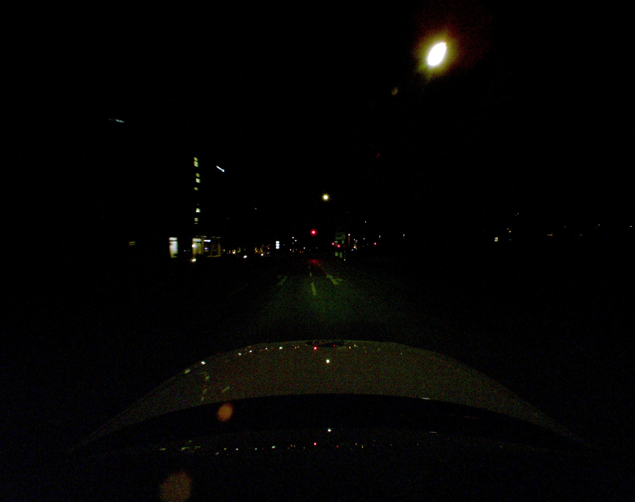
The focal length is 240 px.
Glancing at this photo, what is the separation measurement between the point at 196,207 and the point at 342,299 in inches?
569

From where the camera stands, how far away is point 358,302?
687cm

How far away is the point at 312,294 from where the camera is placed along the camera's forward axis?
26.4 feet

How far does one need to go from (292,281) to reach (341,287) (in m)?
3.01

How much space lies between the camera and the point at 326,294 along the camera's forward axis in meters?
8.04

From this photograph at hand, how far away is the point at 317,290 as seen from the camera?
8876 mm

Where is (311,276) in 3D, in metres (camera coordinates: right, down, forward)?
(-0.59, 1.51, 13.35)

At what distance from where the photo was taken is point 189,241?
142 feet

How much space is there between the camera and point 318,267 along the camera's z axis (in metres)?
20.6

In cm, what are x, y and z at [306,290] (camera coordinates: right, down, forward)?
(-57, 152, 904)

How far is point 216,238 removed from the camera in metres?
52.2

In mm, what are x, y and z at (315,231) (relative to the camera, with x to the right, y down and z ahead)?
(-1675, -4269, 57970)

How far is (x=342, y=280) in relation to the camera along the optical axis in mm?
11786

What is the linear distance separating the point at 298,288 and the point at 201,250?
43.4 metres

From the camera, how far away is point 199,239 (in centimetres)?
4665
